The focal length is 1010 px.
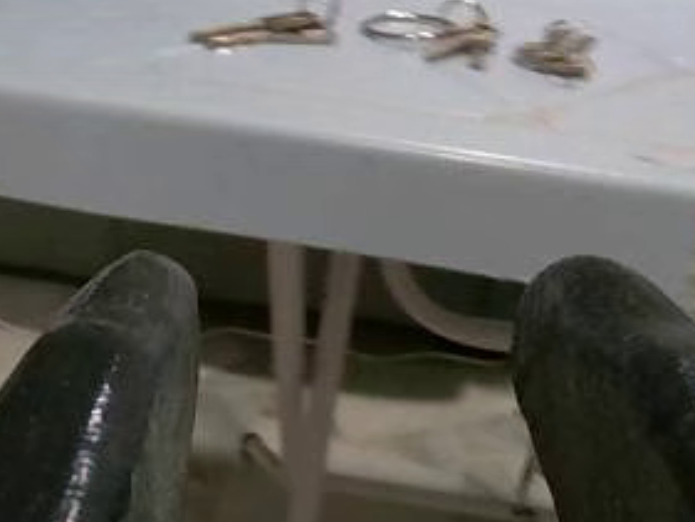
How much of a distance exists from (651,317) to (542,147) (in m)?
0.259

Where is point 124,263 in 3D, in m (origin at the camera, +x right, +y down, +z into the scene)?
(-0.022, 0.000, 0.096)

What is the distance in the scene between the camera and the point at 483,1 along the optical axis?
0.508 m

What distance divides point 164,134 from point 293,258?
417 mm

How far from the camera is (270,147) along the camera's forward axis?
0.328 meters

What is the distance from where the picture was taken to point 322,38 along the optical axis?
1.379ft

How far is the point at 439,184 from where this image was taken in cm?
32.5

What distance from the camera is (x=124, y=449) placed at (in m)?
0.065

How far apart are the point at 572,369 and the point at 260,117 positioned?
257mm

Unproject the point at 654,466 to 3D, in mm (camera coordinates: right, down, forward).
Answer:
(21, 14, 70)

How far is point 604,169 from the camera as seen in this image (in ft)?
1.054

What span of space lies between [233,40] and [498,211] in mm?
145

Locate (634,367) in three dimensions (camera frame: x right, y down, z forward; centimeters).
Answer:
(2.1, 0.8, 7.5)

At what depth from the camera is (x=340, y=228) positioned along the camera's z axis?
1.094 feet

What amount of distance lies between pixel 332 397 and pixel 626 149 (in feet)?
1.779

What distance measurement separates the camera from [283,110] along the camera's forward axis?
0.343 metres

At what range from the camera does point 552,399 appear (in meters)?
0.092
